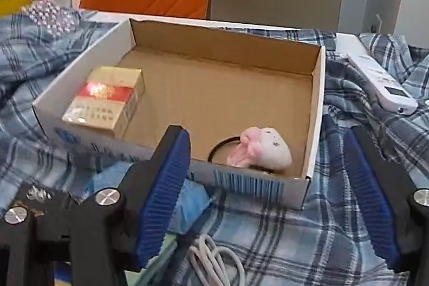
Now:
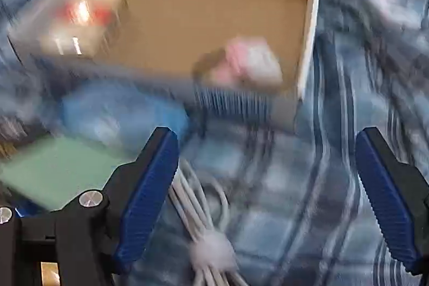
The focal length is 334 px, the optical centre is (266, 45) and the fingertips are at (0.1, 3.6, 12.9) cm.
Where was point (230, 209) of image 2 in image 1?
[246, 276]
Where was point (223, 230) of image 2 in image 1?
out of view
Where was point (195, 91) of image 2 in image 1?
[214, 171]
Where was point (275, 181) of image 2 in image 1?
[286, 251]
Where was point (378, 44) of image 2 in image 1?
[378, 126]
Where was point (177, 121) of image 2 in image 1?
[197, 197]
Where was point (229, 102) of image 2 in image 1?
[245, 182]
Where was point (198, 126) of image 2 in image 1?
[217, 203]
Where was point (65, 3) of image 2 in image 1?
[86, 79]
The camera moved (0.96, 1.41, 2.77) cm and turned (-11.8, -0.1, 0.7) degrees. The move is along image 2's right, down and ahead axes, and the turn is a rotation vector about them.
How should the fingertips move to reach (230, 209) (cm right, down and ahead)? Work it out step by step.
Match in image 1: (246, 276)
Lens distortion: too large to triangulate
Depth by eye ≈ 17.4 cm
Right of the camera ≈ -2.1 cm
Down from the camera ≈ 9.4 cm
Offset = (right, down, depth) − fingertips = (-2.1, 9.4, 17.4) − (0.1, 3.6, 12.9) = (-2.2, 5.8, 4.5) cm
Would closing now pinch that exact spot? no
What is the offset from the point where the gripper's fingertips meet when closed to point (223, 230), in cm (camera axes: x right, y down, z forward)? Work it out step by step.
Match in image 1: out of view, so can't triangulate
Depth by eye ≈ 16.3 cm
Right of the camera ≈ -2.4 cm
Down from the camera ≈ 10.2 cm
Offset = (right, down, depth) − fingertips = (-2.4, 10.2, 16.3) − (0.1, 3.6, 12.9) = (-2.5, 6.6, 3.4) cm
Would closing now pinch that exact spot? no
